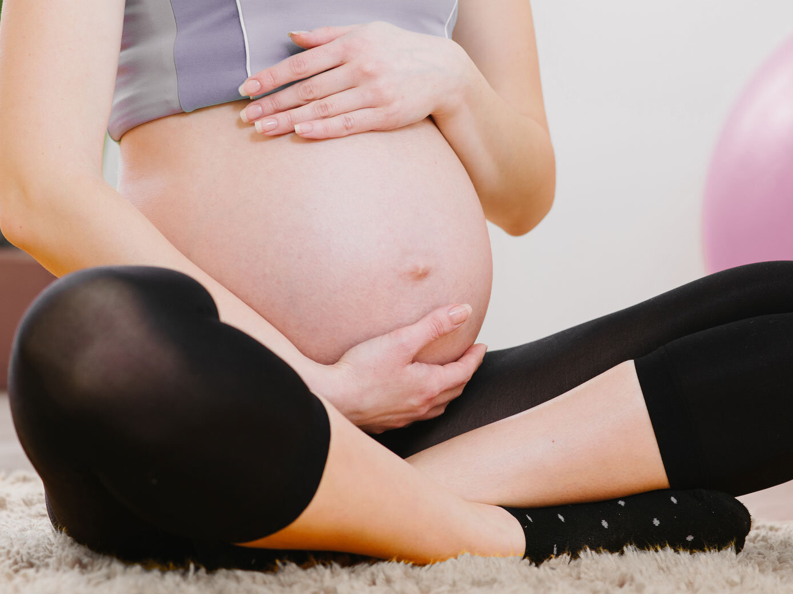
[request] Estimate the distance from the camera to the black sock with white dots located at 637,523. In centimetres, please. Return JSON.
[reply] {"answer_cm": 95.5}
[request] Which object, point 163,48 or point 222,431, has more distance to the camera? Return JSON.
[reply] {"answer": "point 163,48"}
[request] How far off is point 431,295 from whoever took this picture (centimetres)? Return JSON.
[reply] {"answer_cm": 99.2}
[request] What's the depth to point 268,271 (centimetres)? Return JSON.
[reply] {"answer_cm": 96.0}
[request] How far is the black sock with white dots located at 637,523 to point 268,271 (centimetres)? Return JSON.
[reply] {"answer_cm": 30.2}
